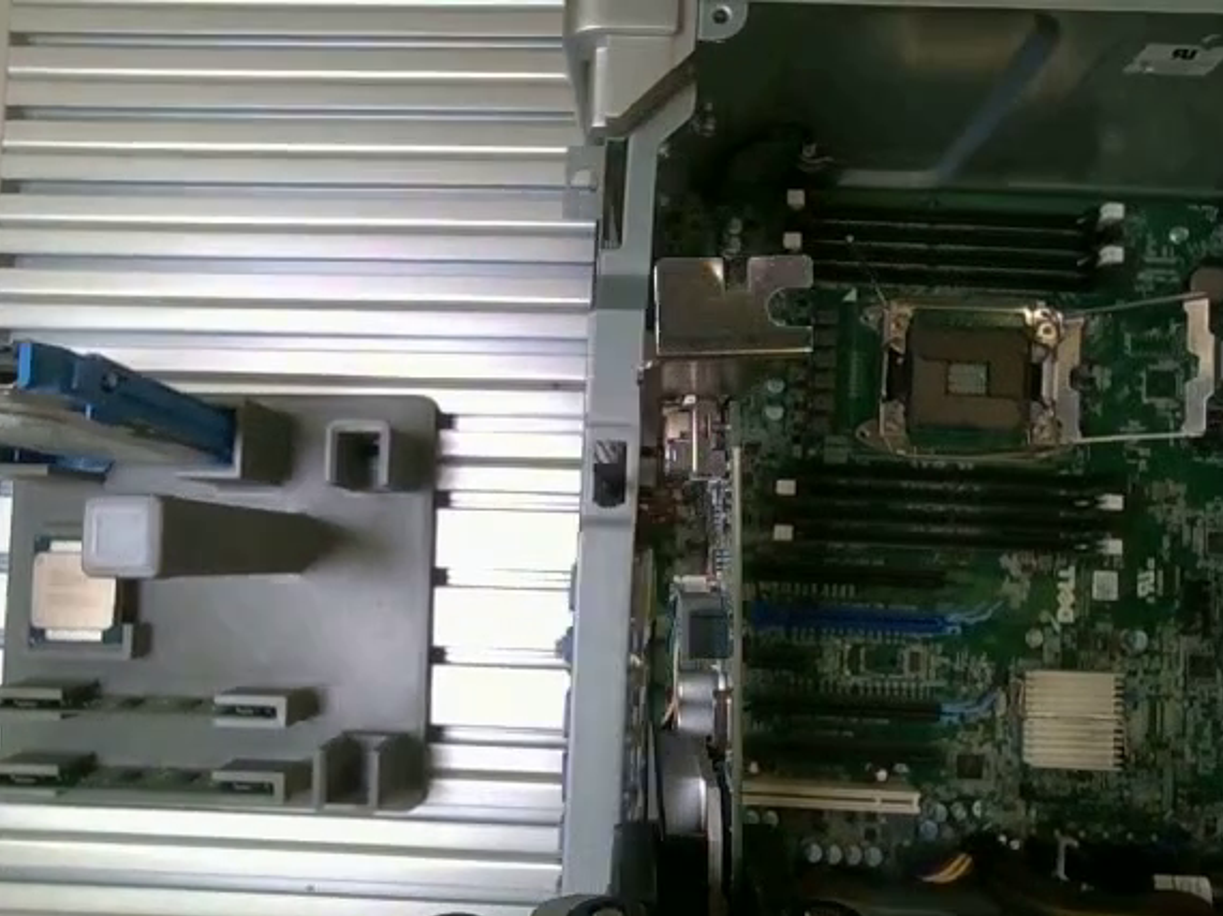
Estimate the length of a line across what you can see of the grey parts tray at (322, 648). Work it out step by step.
Actual size ≈ 21.8 cm
Edges: (10, 592), (431, 605)
Size in pixels = √((431 − 10)² + (605 − 592)²) = 421 px
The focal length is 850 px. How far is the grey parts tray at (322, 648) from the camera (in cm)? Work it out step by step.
Depth = focal length × actual size / size in pixels = 850 × 21.8 / 421 = 44.0 cm
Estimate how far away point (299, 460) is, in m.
0.427
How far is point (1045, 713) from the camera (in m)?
0.383
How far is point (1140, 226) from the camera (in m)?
0.402
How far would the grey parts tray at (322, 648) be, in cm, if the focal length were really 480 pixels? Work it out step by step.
Depth = focal length × actual size / size in pixels = 480 × 21.8 / 421 = 24.9 cm
